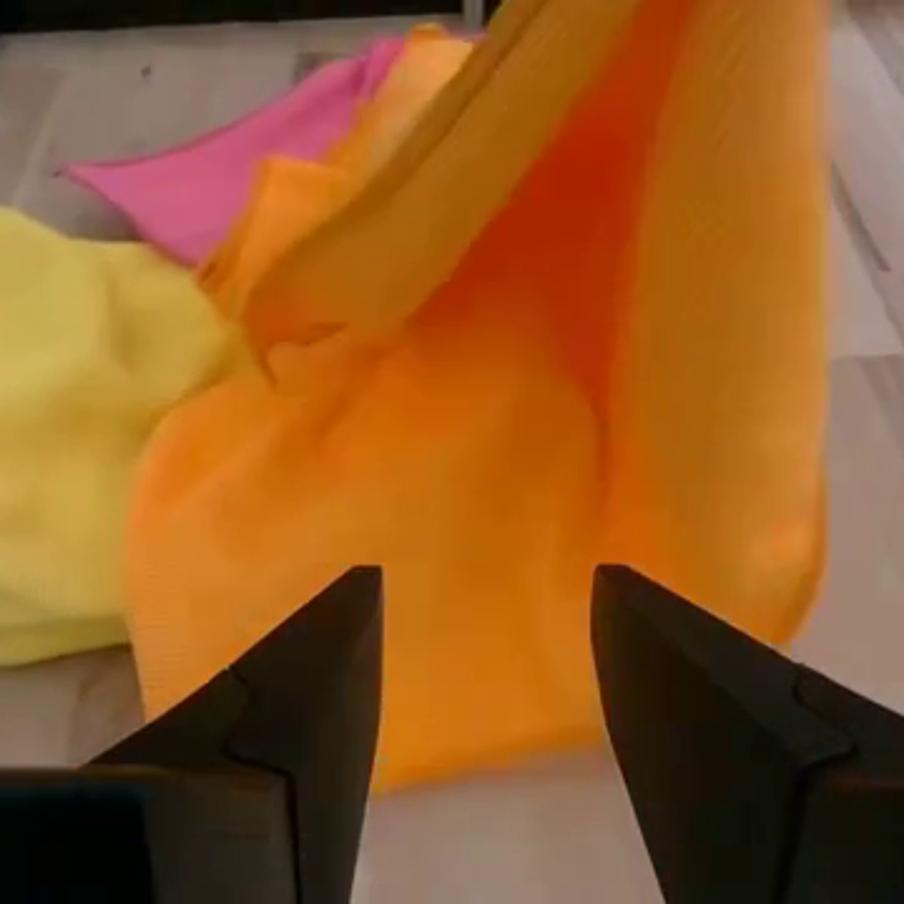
Operator: you're the gripper. is the cloth at (18, 340) less than 30 cm from your fingertips?
Robot: Yes
